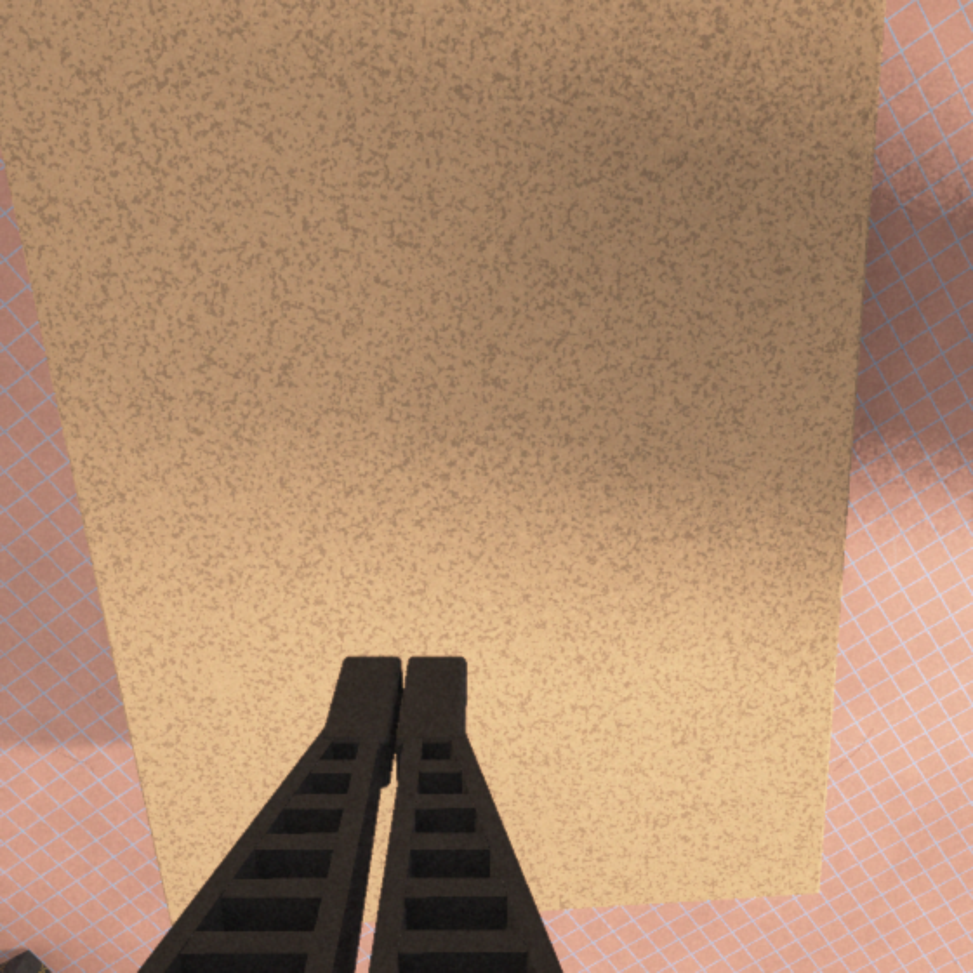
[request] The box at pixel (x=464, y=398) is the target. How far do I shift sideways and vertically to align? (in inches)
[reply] Shift it 0.3 in to the right and 1.0 in up.
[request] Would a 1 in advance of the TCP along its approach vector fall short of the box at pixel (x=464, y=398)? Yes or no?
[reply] Yes.
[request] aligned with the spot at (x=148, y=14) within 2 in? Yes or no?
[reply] No.
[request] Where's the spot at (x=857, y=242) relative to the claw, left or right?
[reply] From what I can see, right.
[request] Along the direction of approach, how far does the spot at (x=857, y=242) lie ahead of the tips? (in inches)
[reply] About 2.2 in, forward only.
